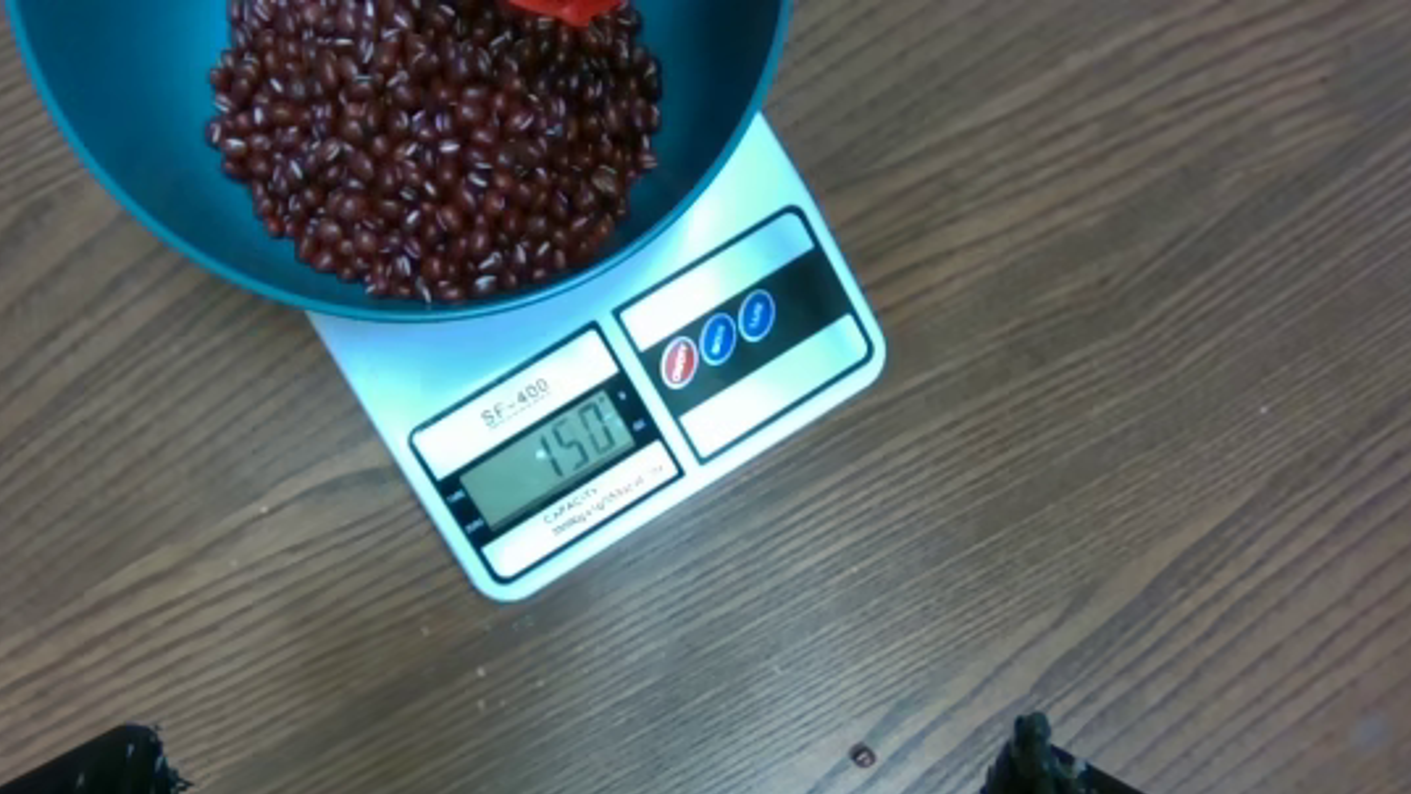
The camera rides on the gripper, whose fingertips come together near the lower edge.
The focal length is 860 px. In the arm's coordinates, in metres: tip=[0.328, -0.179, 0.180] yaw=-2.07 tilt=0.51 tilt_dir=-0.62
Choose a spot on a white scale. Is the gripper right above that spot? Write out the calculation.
White scale: at (574, 408)
Where the gripper would land: (551, 604)
Error right in the image: about 0.006 m
Error up in the image: about 0.062 m
Image right, in the arm's axes = (cos(yaw), sin(yaw)) = (cos(-2.07), sin(-2.07)) = (-0.479, -0.878)
Image up, in the arm's axes = (-sin(yaw), cos(yaw)) = (0.878, -0.479)
Move = error right * image right + error up * image up = 0.006 * (-0.479, -0.878) + 0.062 * (0.878, -0.479) = (0.052, -0.035) m
New position = tip + move = (0.328, -0.179) + (0.052, -0.035) = (0.380, -0.214) m
Distance to move = sqrt(0.052^2 + (-0.035)^2) = 0.063 m
Lined up (within 0.02 m)? 0.063 >= 0.02, so no
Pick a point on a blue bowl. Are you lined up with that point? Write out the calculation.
Blue bowl: at (119, 53)
Where the gripper would land: (551, 604)
Error right in the image: about -0.108 m
Error up in the image: about 0.140 m
Image right, in the arm's axes = (cos(yaw), sin(yaw)) = (cos(-2.07), sin(-2.07)) = (-0.479, -0.878)
Image up, in the arm's axes = (-sin(yaw), cos(yaw)) = (0.878, -0.479)
Move = error right * image right + error up * image up = -0.108 * (-0.479, -0.878) + 0.140 * (0.878, -0.479) = (0.175, 0.028) m
New position = tip + move = (0.328, -0.179) + (0.175, 0.028) = (0.503, -0.151) m
Distance to move = sqrt(0.175^2 + 0.028^2) = 0.177 m
Lined up (within 0.02 m)? 0.177 >= 0.02, so no
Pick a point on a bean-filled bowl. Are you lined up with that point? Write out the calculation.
Bean-filled bowl: at (405, 159)
Where the gripper would land: (551, 604)
Error right in the image: about -0.041 m
Error up in the image: about 0.120 m
Image right, in the arm's axes = (cos(yaw), sin(yaw)) = (cos(-2.07), sin(-2.07)) = (-0.479, -0.878)
Image up, in the arm's axes = (-sin(yaw), cos(yaw)) = (0.878, -0.479)
Move = error right * image right + error up * image up = -0.041 * (-0.479, -0.878) + 0.120 * (0.878, -0.479) = (0.125, -0.021) m
New position = tip + move = (0.328, -0.179) + (0.125, -0.021) = (0.453, -0.200) m
Distance to move = sqrt(0.125^2 + (-0.021)^2) = 0.127 m
Lined up (within 0.02 m)? 0.127 >= 0.02, so no
